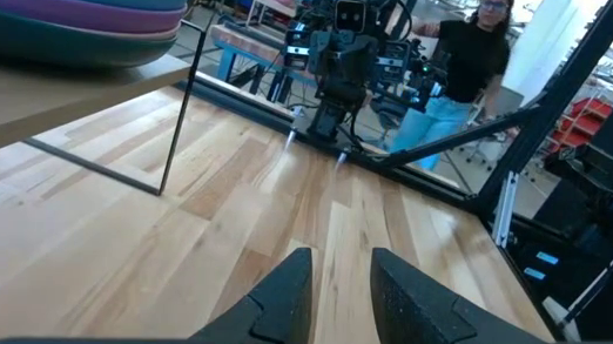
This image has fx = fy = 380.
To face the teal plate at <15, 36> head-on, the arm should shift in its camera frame up.
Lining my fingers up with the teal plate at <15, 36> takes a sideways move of fifteen centimetres left.
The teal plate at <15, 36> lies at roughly eighteen centimetres from the camera.
